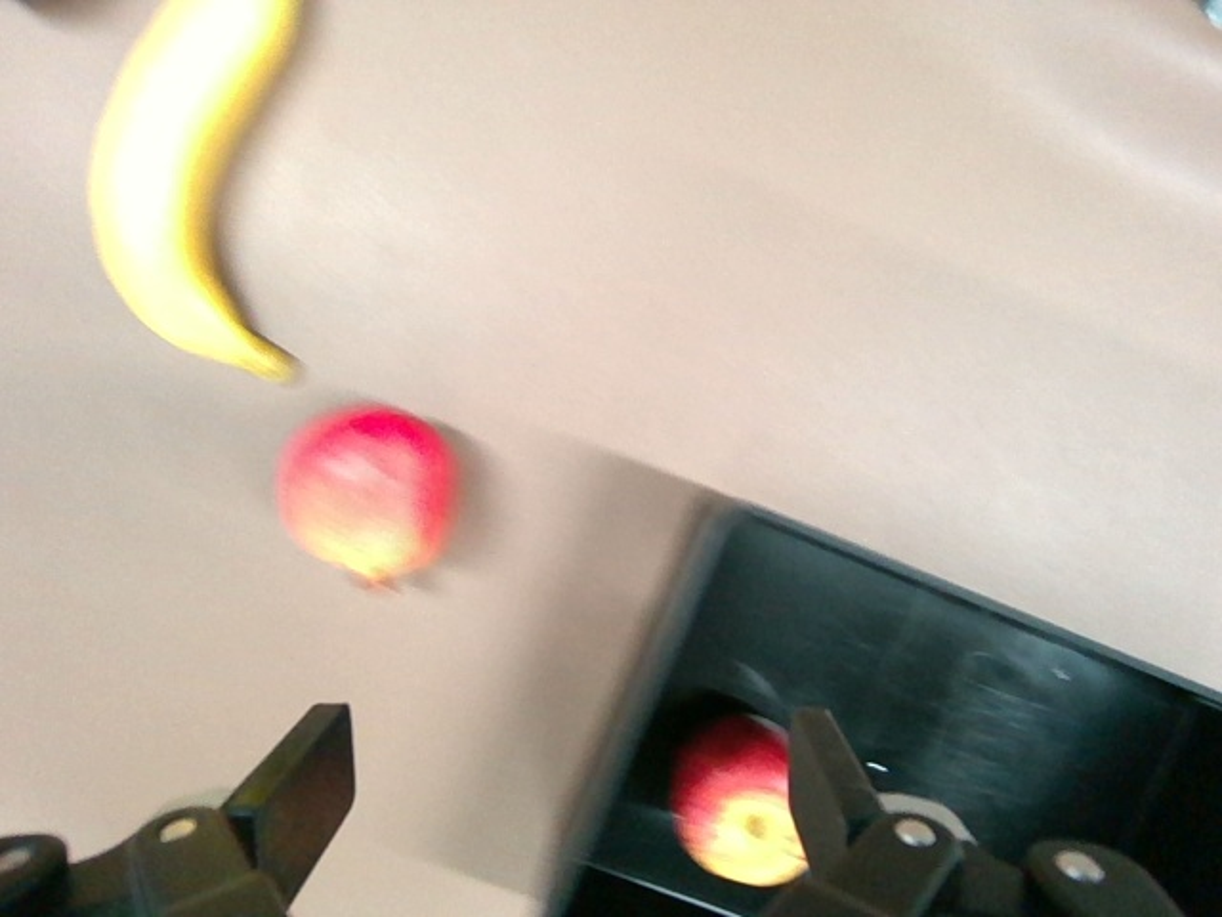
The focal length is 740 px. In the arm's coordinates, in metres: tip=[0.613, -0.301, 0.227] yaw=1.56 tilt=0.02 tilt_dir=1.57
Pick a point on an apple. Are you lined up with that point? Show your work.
Apple: at (367, 476)
Spot straight below the gripper: (589, 546)
Offset right in the image ≈ -0.093 m
Offset up in the image ≈ 0.047 m
Image right, in the arm's axes = (cos(yaw), sin(yaw)) = (cos(1.56), sin(1.56)) = (0.011, 1.000)
Image up, in the arm's axes = (-sin(yaw), cos(yaw)) = (-1.000, 0.011)
Move = offset right × image right + offset up × image up = -0.093 × (0.011, 1.000) + 0.047 × (-1.000, 0.011) = (-0.048, -0.092) m
New position = tip + move = (0.613, -0.301) + (-0.048, -0.092) = (0.565, -0.393) m
Length of the move = √((-0.048)² + (-0.092)²) = 0.104 m
Lined up (within 0.02 m)? 0.104 ≥ 0.02, so no
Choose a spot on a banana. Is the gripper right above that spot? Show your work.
Banana: at (197, 75)
Spot straight below the gripper: (589, 546)
Offset right in the image ≈ -0.173 m
Offset up in the image ≈ 0.230 m
Image right, in the arm's axes = (cos(yaw), sin(yaw)) = (cos(1.56), sin(1.56)) = (0.011, 1.000)
Image up, in the arm's axes = (-sin(yaw), cos(yaw)) = (-1.000, 0.011)
Move = offset right × image right + offset up × image up = -0.173 × (0.011, 1.000) + 0.230 × (-1.000, 0.011) = (-0.232, -0.170) m
New position = tip + move = (0.613, -0.301) + (-0.232, -0.170) = (0.381, -0.471) m
Length of the move = √((-0.232)² + (-0.170)²) = 0.288 m
Lined up (within 0.02 m)? 0.288 ≥ 0.02, so no
